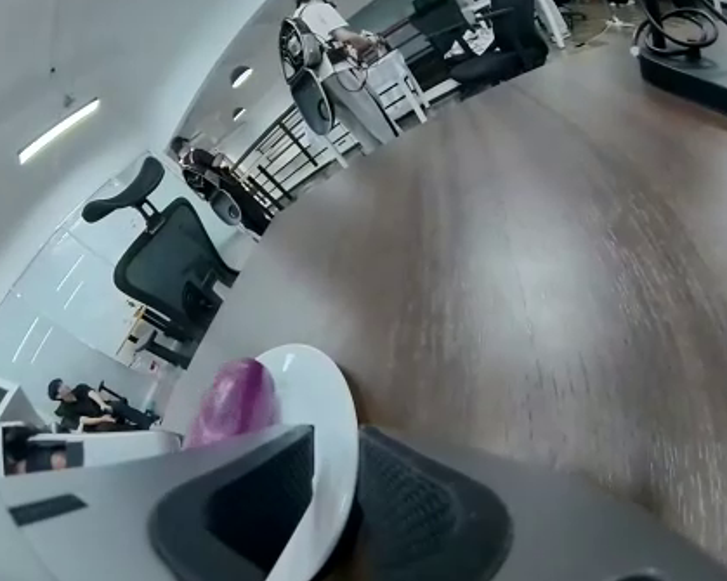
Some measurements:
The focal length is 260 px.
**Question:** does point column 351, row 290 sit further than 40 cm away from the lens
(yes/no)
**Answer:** No

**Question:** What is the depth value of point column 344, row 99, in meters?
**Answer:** 1.58

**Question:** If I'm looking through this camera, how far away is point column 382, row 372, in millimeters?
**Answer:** 136

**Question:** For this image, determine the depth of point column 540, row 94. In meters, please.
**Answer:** 0.21

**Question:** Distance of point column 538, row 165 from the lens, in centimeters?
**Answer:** 16

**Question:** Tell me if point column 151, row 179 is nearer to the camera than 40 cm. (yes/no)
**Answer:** No

